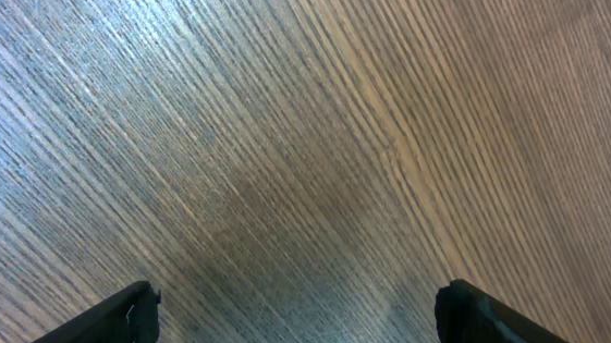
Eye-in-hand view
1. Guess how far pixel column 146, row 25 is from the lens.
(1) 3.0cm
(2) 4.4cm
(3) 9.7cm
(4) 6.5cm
(3)
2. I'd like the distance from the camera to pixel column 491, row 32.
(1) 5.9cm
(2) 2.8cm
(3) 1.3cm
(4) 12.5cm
(4)
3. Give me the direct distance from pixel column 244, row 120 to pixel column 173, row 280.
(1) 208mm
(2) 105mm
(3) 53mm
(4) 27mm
(3)
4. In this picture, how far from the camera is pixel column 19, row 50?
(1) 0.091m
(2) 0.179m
(1)
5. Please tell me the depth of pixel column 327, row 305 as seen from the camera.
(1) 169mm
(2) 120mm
(2)
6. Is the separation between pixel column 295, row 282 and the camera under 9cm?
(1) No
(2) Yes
(1)
